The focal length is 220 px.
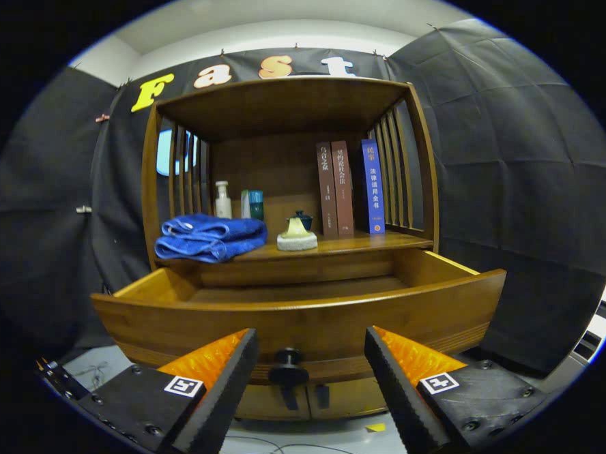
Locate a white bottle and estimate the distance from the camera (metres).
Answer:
(223,199), 0.569 metres

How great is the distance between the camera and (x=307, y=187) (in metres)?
0.686

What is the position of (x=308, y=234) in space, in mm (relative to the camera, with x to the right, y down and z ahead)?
(10, 16, 397)

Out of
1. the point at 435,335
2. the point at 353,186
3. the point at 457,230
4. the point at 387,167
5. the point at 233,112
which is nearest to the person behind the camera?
the point at 435,335

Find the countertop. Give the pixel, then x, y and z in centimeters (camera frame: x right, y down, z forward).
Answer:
(348, 246), at (7.8, 3.8, 38.0)

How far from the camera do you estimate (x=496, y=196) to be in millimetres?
584

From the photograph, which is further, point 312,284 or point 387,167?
point 387,167

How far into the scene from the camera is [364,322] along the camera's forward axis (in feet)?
0.590

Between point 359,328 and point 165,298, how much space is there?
1.118 feet

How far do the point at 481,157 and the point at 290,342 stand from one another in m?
0.948

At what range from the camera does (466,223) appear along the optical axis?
73.2 centimetres

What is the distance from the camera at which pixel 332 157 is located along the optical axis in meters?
0.527

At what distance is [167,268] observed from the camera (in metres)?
0.363

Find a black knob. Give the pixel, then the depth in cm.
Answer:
(286, 360), 16.6 cm

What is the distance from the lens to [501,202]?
56.7 centimetres

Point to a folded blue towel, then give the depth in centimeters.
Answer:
(211, 237), 35.5 centimeters

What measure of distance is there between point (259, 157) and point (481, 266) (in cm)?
93.7

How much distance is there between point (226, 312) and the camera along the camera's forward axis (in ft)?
0.585

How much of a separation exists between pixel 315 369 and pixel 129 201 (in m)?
1.279

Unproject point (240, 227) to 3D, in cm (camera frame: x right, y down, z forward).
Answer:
(-11.0, 0.0, 38.4)

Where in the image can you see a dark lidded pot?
(303, 217)

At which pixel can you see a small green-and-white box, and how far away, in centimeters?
(253, 204), 56.9 centimeters

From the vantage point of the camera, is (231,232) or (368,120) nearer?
(231,232)
